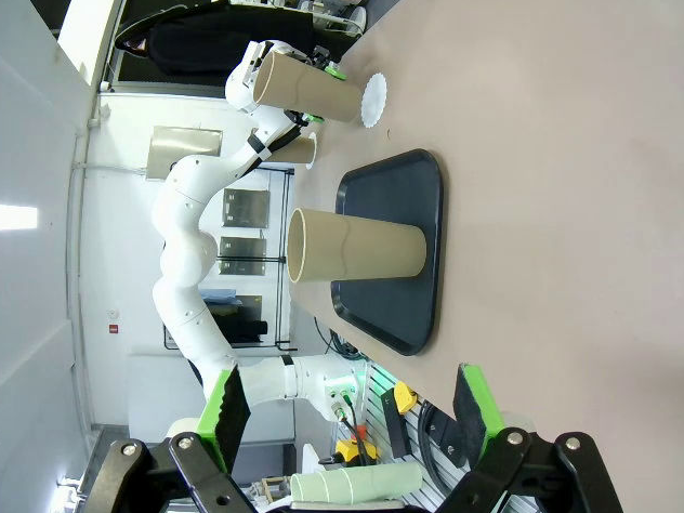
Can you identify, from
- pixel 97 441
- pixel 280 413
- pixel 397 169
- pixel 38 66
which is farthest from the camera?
pixel 280 413

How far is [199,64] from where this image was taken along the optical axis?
2.119 meters

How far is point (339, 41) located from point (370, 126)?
203.3 centimetres

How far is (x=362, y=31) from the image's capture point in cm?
274.5

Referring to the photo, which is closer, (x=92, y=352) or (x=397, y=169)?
(x=397, y=169)

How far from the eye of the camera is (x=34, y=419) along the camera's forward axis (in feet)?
7.706

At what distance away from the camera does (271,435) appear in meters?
4.747

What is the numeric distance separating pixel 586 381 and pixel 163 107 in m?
4.624

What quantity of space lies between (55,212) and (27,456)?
7.344ft

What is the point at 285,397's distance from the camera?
37.36 inches

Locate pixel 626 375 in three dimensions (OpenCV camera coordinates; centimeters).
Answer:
(20.4, 8.4, 22.1)

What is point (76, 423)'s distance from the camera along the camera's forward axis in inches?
137.55

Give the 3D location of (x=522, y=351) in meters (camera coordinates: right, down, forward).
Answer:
(0.163, 0.085, 0.323)

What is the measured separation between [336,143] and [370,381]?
0.561 meters

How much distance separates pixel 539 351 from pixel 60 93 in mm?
3895

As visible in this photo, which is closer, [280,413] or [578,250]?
[578,250]

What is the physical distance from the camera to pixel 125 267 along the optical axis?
382.2cm

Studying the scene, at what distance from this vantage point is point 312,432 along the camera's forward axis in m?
4.211

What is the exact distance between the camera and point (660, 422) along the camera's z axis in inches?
7.27

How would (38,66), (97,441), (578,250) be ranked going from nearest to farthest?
(578,250)
(38,66)
(97,441)

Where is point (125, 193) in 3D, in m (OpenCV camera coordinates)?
(-2.362, -0.701, 3.804)

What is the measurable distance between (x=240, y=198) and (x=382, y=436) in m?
3.597
